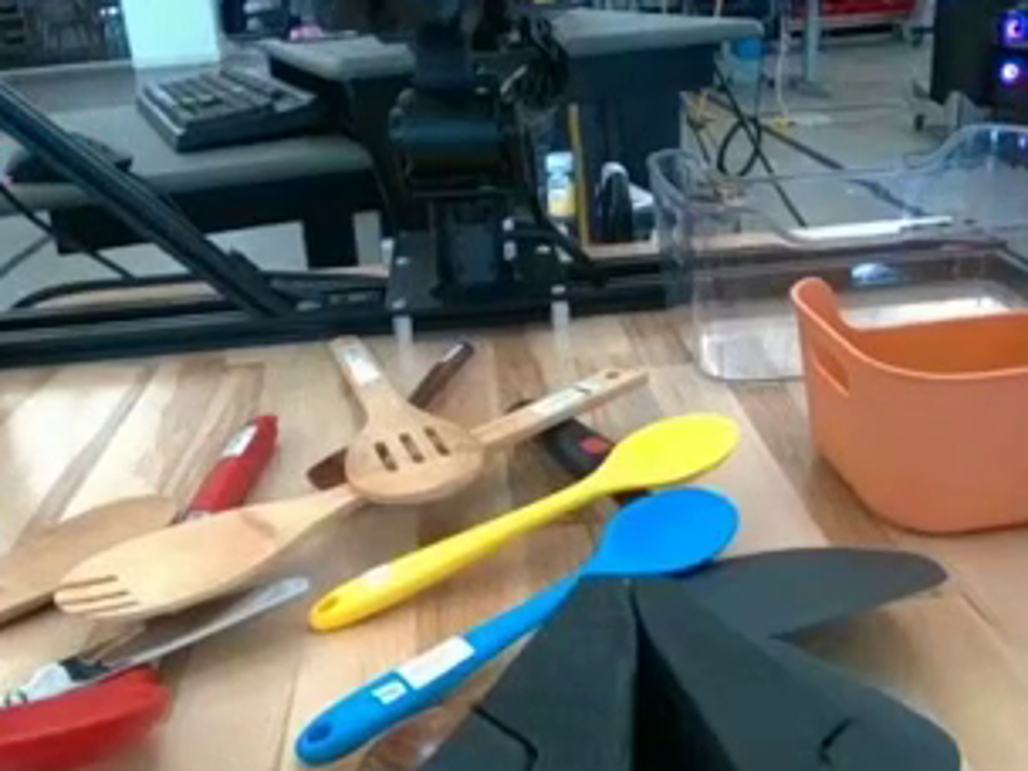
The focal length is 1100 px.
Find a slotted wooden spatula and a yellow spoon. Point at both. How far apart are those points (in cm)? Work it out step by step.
Slotted wooden spatula: pixel (414, 458), depth ≈ 49.2 cm
Yellow spoon: pixel (678, 448), depth ≈ 48.4 cm
Offset across the image ≈ 11.7 cm
Depth offset = 49.2 − 48.4 = 0.8 cm
Straight-line distance = √(offset across the image² + depth offset²) = √(11.7² + 0.8²) = 11.7 cm
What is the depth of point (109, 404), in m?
0.673
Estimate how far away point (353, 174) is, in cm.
105.5
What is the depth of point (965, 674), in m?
0.384
